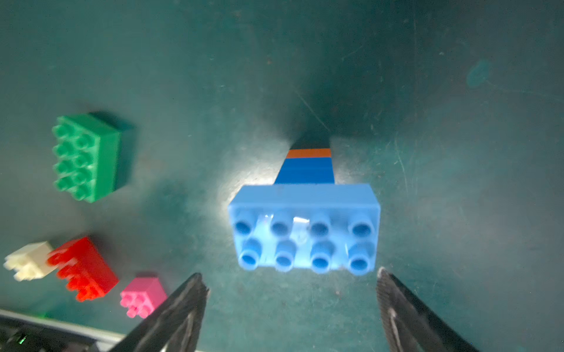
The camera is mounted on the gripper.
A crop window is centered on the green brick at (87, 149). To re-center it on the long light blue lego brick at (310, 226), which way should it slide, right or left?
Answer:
right
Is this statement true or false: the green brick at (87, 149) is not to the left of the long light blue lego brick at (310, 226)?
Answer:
false
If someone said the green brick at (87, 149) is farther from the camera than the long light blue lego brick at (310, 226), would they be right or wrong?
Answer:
right
